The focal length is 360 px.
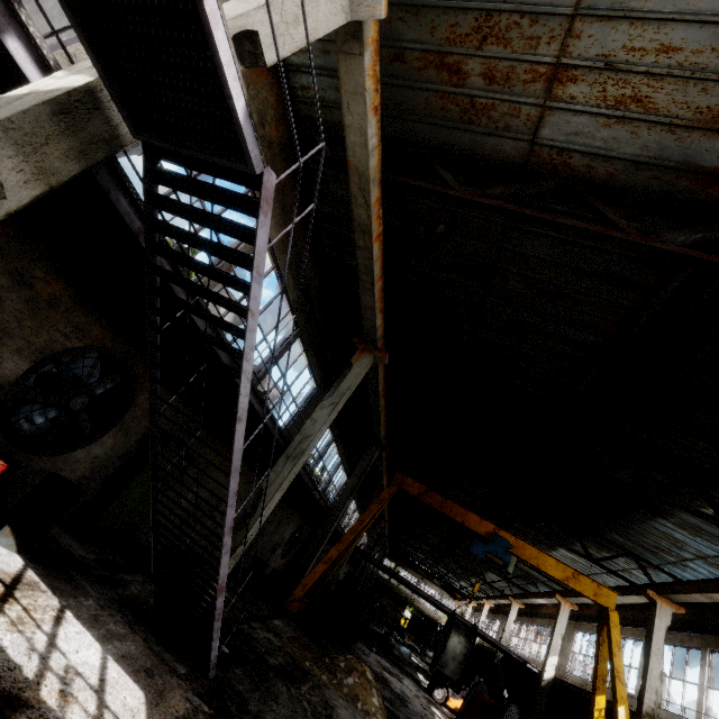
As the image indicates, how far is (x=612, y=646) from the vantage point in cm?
1234

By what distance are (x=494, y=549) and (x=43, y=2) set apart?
91.4 metres

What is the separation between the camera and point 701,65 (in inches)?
189

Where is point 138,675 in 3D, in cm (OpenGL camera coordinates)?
(-280, -401, -455)

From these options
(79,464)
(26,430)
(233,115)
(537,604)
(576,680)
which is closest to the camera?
(233,115)

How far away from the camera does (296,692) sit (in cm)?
734

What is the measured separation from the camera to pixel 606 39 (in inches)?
199

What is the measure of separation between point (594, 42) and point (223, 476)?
13474 millimetres

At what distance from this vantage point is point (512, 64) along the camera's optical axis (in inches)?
227

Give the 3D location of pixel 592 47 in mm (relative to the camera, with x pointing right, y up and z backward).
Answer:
(3356, 4488, -5176)

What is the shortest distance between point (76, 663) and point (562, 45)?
1023 centimetres

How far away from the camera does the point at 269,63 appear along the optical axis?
3873 millimetres

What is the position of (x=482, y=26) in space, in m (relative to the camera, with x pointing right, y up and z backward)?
(1.92, 5.19, -5.61)

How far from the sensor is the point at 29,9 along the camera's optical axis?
54375 millimetres

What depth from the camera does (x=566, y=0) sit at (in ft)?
16.3

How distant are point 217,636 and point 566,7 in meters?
10.2

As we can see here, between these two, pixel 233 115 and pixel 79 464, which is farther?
pixel 79 464

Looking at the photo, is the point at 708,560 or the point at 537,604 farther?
the point at 537,604

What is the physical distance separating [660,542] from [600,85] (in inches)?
649

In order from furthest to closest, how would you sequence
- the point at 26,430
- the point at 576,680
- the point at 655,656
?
the point at 576,680, the point at 655,656, the point at 26,430

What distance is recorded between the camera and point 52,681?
359 cm

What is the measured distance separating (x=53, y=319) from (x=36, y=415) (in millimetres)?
1787

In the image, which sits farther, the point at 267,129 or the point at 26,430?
the point at 267,129
